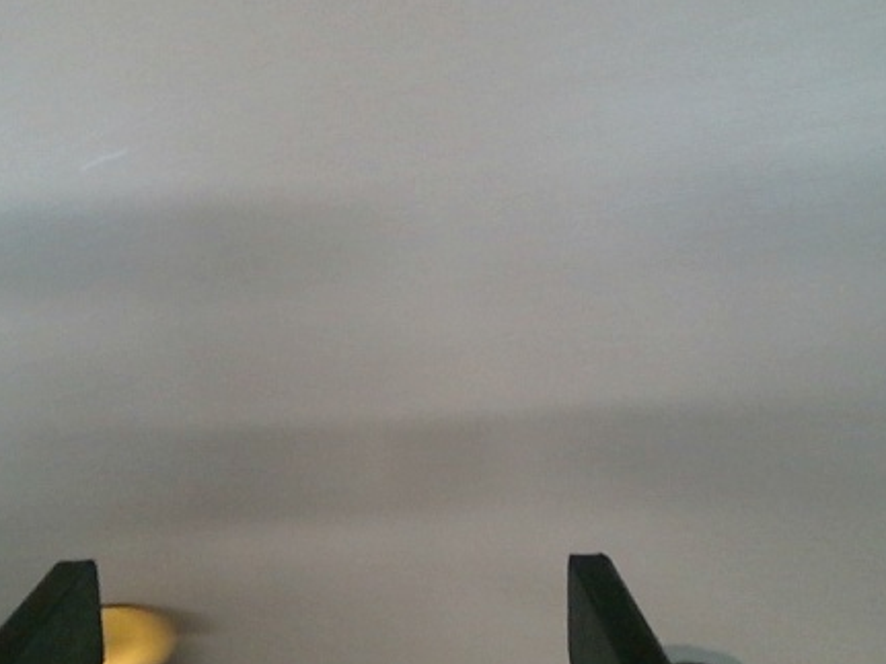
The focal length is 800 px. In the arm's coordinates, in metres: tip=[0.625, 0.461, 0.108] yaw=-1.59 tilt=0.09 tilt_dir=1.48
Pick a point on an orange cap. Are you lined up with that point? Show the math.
Orange cap: at (128, 646)
Going straight down, the gripper lands at: (378, 423)
Offset right in the image ≈ -0.085 m
Offset up in the image ≈ -0.075 m
Image right, in the arm's axes = (cos(yaw), sin(yaw)) = (cos(-1.59), sin(-1.59)) = (-0.019, -1.000)
Image up, in the arm's axes = (-sin(yaw), cos(yaw)) = (1.000, -0.019)
Move = offset right × image right + offset up × image up = -0.085 × (-0.019, -1.000) + (-0.075) × (1.000, -0.019) = (-0.073, 0.086) m
New position = tip + move = (0.625, 0.461) + (-0.073, 0.086) = (0.552, 0.547) m
Length of the move = √((-0.073)² + 0.086²) = 0.113 m
Lined up (within 0.02 m)? 0.113 ≥ 0.02, so no
